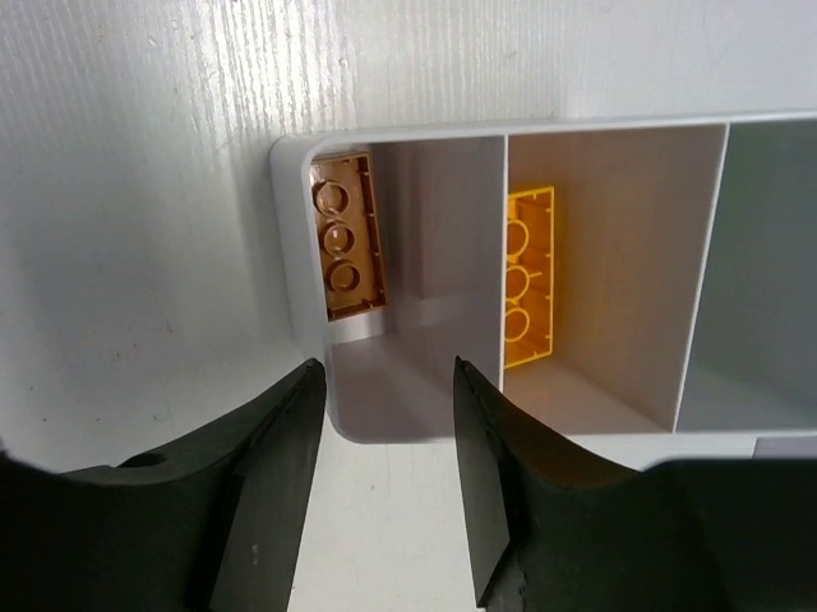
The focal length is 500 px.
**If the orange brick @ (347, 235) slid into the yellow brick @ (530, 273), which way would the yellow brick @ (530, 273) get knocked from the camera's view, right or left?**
right

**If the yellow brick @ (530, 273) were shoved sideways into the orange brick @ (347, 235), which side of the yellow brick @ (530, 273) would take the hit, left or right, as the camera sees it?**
left

